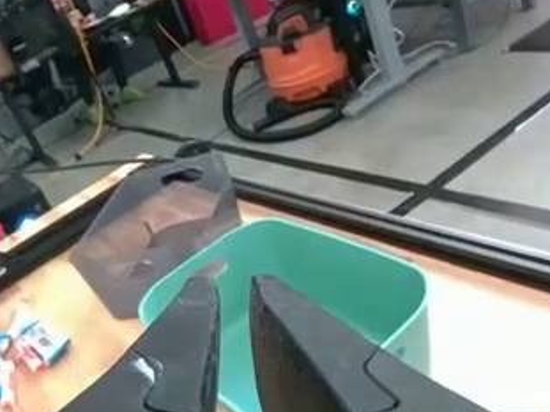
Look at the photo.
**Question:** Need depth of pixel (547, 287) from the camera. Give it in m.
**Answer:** Approximately 0.44m.

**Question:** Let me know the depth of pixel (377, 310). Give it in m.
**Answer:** Approximately 0.43m.

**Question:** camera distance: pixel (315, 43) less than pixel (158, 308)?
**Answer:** No.

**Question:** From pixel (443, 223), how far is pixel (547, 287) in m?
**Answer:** Approximately 1.62m.

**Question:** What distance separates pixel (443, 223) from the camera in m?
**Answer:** Approximately 2.02m.

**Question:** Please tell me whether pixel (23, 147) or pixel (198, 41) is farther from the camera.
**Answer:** Pixel (198, 41).

